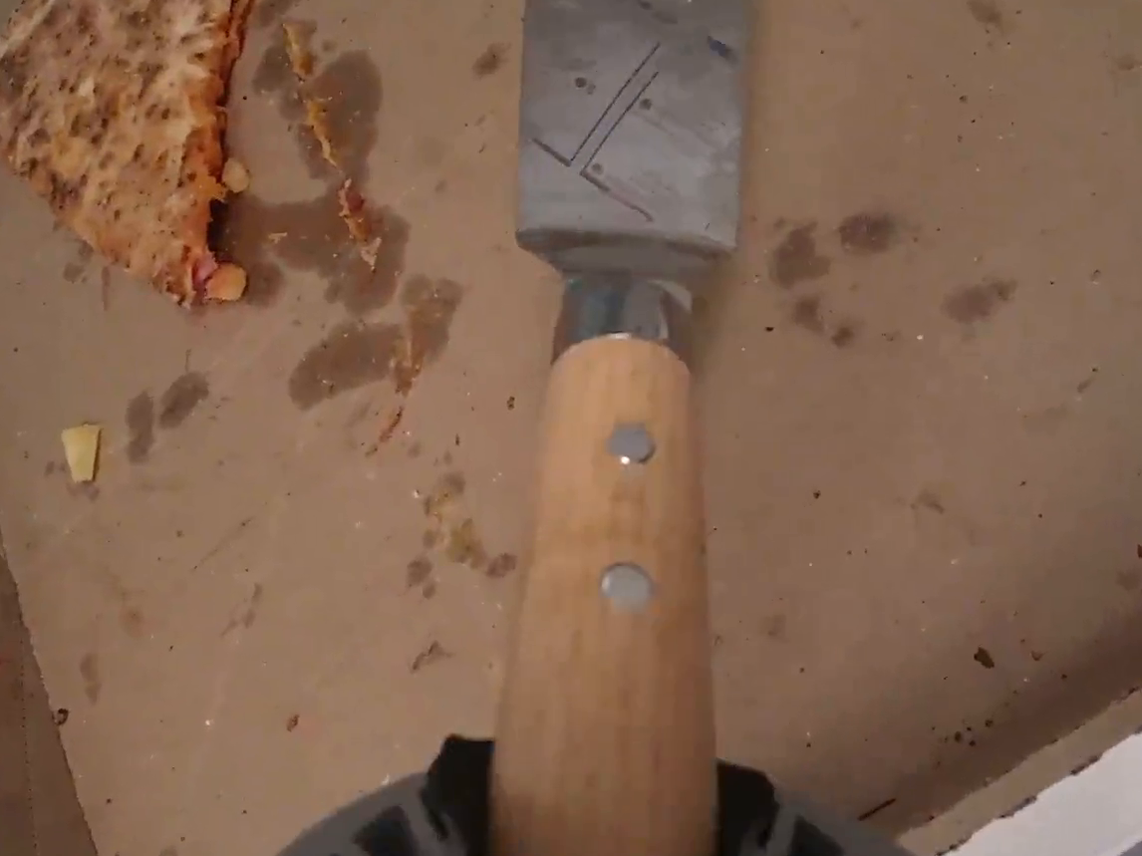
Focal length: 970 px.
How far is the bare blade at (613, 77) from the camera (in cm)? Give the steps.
Real size ≈ 5.2 cm
Endpoints: (523, 73), (748, 83)
Size in pixels = √((748 − 523)² + (83 − 73)²) = 225 px
Distance = focal length × real size / size in pixels = 970 × 5.2 / 225 = 22.4 cm
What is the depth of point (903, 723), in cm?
20.7
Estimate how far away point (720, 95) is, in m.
0.216
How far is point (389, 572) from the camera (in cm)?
27.0
